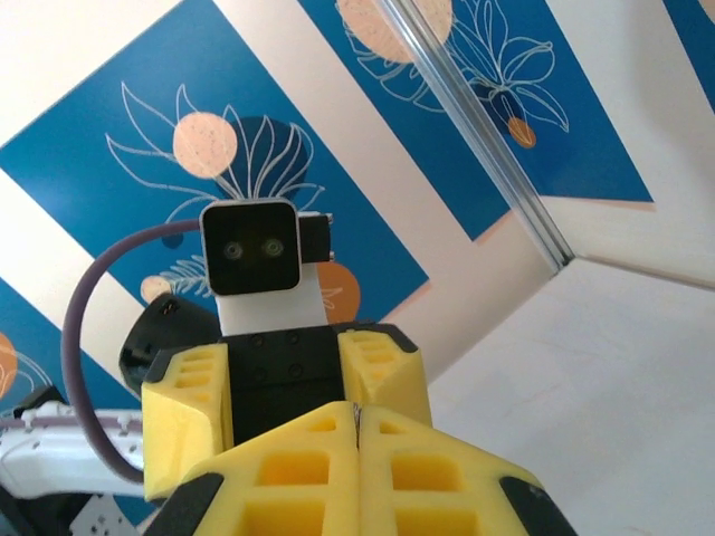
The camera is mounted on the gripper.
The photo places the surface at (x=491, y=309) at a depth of 86.9 cm.
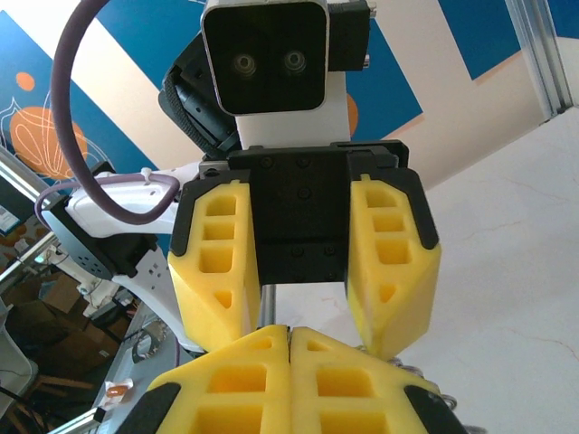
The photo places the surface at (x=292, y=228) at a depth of 16.4 cm.
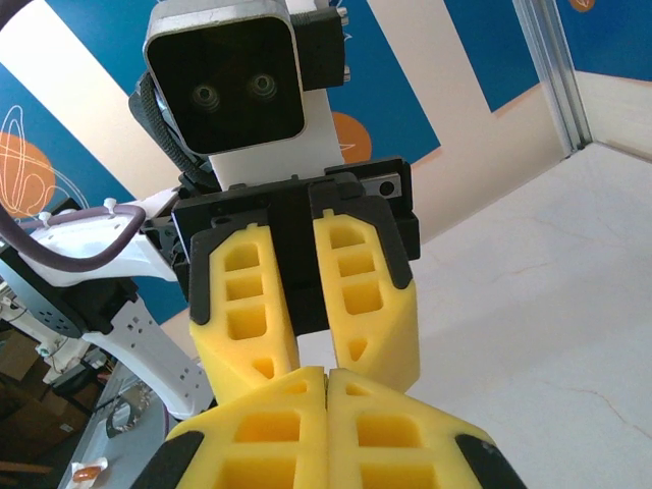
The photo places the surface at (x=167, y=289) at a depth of 85.6 cm.
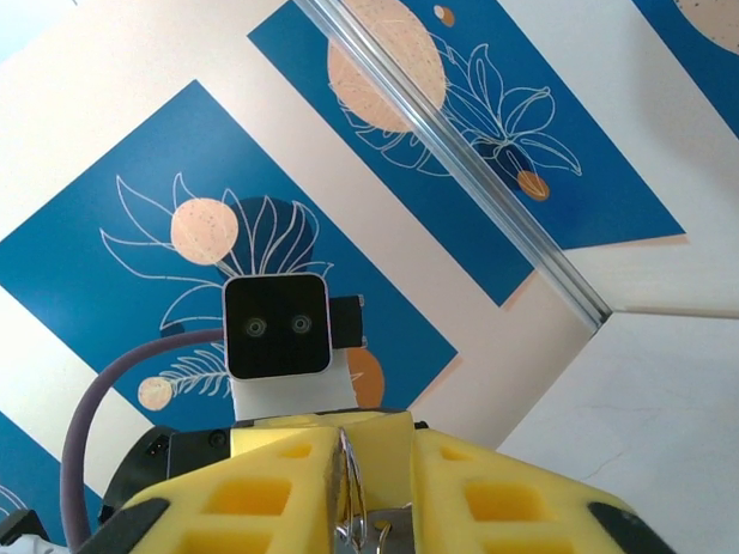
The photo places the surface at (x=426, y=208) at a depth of 80.2 cm.
